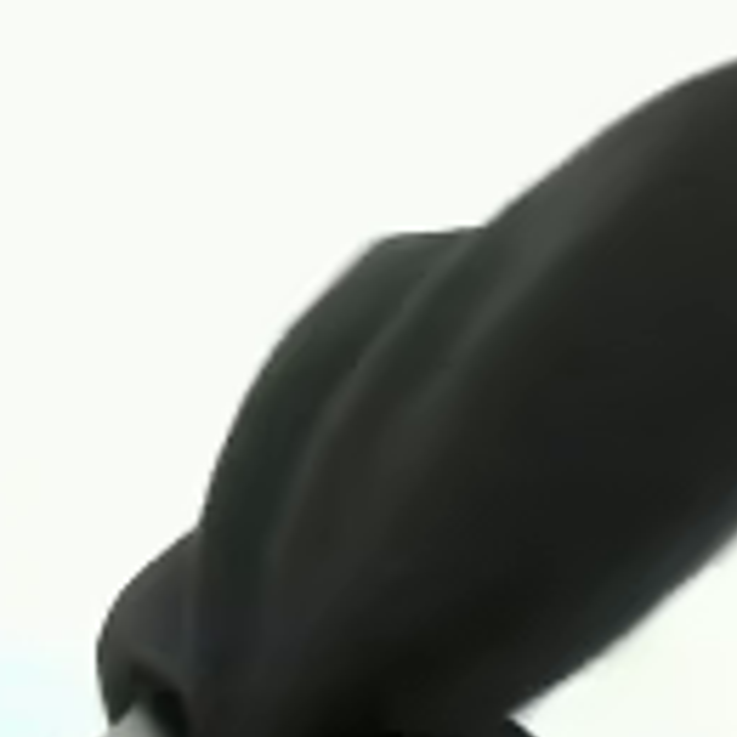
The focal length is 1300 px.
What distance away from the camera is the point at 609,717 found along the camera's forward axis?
428 millimetres

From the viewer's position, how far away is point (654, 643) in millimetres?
425

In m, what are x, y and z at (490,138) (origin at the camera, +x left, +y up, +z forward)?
(-0.041, 0.079, 0.461)

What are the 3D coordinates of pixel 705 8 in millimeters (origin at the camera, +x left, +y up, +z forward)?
(-107, 115, 438)

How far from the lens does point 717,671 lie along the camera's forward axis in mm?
420

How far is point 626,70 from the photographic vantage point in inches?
17.58

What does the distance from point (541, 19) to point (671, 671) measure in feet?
0.728

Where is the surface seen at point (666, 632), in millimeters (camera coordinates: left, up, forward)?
(-94, -85, 424)

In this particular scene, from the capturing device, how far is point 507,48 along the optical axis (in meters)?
0.463

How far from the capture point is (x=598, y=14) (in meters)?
0.452

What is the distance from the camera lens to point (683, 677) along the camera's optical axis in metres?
0.422

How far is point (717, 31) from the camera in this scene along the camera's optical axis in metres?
0.436

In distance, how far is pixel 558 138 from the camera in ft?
1.482
